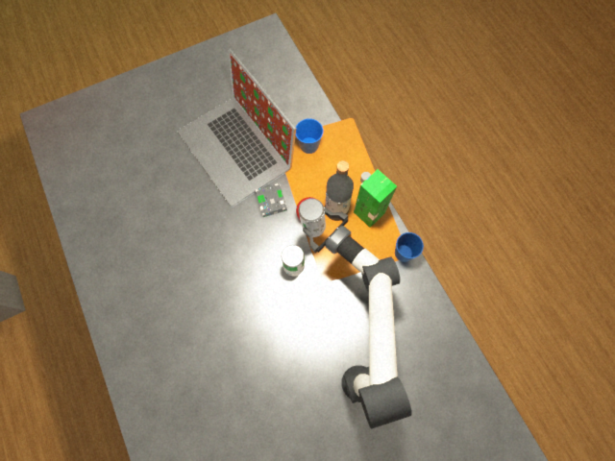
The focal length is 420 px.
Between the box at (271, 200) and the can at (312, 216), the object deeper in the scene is the box.
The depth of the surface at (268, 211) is 1.3 m.
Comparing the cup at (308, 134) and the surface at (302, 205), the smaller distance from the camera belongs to the surface at (302, 205).
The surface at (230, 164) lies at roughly 1.4 m from the camera.
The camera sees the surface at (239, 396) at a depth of 1.2 m.
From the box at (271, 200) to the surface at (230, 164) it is 0.2 m.
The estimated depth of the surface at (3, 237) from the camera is 2.2 m.
